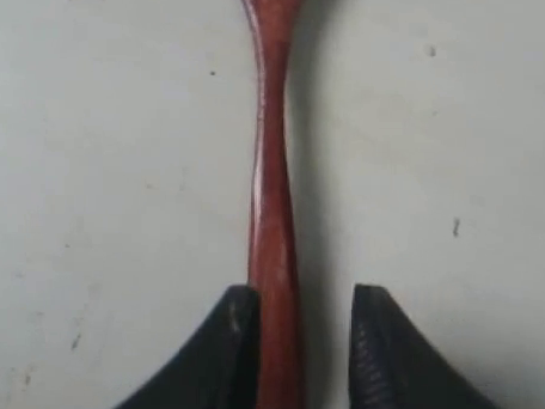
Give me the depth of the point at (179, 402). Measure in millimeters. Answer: 77
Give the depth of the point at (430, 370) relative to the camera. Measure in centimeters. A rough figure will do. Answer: 8
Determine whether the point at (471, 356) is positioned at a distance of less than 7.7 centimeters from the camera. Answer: no
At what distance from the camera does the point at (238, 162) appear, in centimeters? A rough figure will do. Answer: 17
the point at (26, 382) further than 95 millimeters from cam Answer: yes
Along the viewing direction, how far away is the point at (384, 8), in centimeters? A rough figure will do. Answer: 17
